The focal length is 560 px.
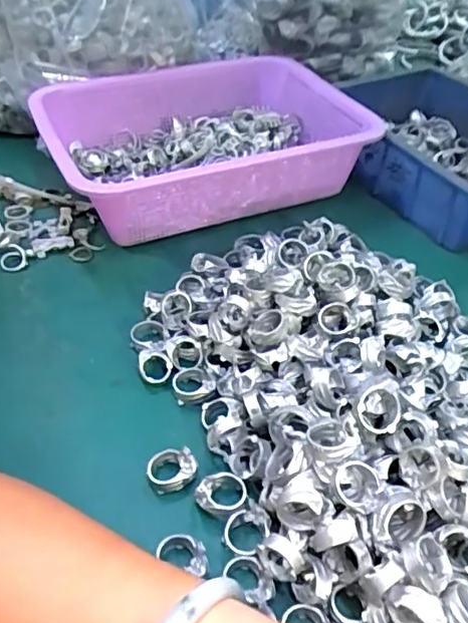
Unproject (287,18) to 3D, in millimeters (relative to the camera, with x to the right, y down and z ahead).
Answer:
(64, -348, 670)

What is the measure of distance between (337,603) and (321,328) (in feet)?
0.59

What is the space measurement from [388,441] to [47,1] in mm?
552

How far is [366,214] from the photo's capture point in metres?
0.57

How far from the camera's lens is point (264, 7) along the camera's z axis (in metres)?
0.67

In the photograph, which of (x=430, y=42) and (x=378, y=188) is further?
(x=430, y=42)

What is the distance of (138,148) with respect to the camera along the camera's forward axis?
24.26 inches

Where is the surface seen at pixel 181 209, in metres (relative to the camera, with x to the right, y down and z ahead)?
(-0.049, -0.095, 0.521)

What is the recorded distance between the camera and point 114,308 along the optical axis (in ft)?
1.49

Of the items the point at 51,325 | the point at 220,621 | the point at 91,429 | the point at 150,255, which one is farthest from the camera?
the point at 150,255

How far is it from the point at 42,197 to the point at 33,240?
6.6cm

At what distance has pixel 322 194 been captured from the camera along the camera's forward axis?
0.56m

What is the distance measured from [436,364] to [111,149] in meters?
0.40

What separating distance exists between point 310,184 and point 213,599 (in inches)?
16.31

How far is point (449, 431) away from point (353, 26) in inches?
20.85

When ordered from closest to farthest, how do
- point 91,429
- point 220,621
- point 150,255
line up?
1. point 220,621
2. point 91,429
3. point 150,255

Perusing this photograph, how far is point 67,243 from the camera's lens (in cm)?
50.8

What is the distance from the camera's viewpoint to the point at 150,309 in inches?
17.16

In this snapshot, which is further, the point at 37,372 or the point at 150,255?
the point at 150,255

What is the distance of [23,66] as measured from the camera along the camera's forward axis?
0.60 meters

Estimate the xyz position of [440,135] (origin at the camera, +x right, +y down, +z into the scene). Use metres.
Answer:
(0.230, -0.196, 0.625)

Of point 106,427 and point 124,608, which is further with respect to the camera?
point 106,427

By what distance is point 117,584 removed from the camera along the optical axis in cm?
23.4
